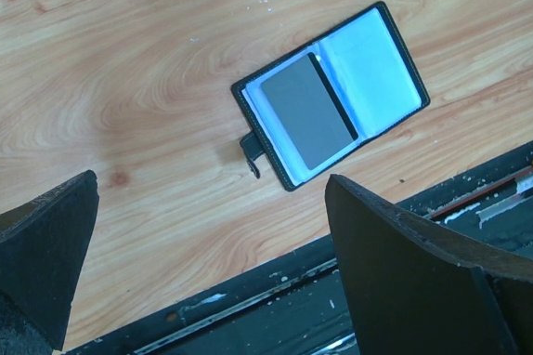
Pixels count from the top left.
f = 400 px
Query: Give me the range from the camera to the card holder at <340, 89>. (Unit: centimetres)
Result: about 34.1 cm
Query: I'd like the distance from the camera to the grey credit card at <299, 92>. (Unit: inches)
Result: about 13.1 in
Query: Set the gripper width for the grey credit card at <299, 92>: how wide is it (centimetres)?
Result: about 5.1 cm
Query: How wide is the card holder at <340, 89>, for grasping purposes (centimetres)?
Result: about 10.0 cm
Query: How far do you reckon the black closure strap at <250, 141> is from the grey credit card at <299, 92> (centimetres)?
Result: about 5.8 cm
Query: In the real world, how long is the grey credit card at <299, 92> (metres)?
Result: about 0.085 m
